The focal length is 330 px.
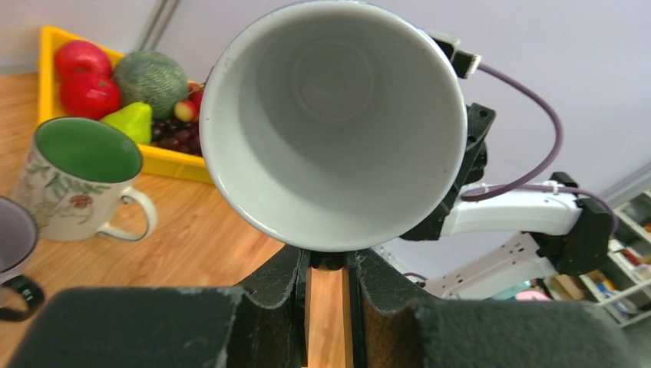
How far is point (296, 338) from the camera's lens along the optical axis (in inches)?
2.59

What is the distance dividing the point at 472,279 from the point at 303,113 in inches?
19.50

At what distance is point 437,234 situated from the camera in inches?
16.48

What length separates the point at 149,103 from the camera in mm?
550

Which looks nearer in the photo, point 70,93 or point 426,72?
point 426,72

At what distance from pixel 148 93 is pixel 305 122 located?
513 millimetres

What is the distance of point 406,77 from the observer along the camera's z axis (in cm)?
10.8

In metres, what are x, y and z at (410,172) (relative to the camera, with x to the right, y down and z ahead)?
(0.026, -0.005, 0.109)

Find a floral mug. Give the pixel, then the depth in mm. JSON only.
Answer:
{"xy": [77, 180], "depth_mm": 333}

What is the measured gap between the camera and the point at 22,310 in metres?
0.31

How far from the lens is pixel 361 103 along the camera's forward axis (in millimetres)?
140

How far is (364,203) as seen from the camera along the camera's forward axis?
0.11 m

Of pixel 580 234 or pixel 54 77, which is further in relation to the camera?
pixel 54 77

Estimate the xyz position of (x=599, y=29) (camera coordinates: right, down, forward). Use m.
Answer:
(0.504, -0.298, 0.618)

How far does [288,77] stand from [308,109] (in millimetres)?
18

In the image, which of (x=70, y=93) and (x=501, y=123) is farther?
(x=501, y=123)

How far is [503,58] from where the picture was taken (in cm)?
66.6

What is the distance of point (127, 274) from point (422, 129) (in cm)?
43.5
